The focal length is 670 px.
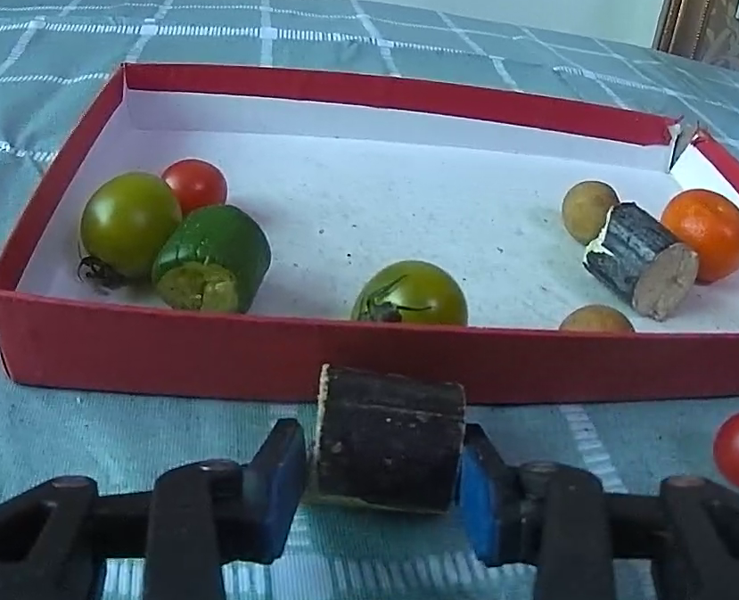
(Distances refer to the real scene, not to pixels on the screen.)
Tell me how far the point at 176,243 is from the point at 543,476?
5.16 inches

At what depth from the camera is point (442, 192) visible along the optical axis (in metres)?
0.300

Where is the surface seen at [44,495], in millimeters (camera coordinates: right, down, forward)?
(-49, 30, 89)

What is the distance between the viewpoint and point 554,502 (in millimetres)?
90

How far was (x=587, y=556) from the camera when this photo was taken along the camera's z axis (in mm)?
75

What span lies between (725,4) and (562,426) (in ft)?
3.387

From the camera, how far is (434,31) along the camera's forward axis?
0.560 m

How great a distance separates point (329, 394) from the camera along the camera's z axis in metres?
0.141

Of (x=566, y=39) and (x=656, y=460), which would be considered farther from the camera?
(x=566, y=39)

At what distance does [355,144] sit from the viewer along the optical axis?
0.325m

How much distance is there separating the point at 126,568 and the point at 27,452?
4.8 centimetres

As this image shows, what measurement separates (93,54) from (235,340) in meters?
0.327

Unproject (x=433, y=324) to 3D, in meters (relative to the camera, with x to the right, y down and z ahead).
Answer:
(0.018, 0.007, 0.183)

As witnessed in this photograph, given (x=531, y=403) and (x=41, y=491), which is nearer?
(x=41, y=491)

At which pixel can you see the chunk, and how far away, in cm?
(387, 452), 13.9 cm

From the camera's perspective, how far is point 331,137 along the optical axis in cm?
32.6

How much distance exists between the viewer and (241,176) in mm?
282

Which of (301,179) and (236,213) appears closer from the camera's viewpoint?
(236,213)
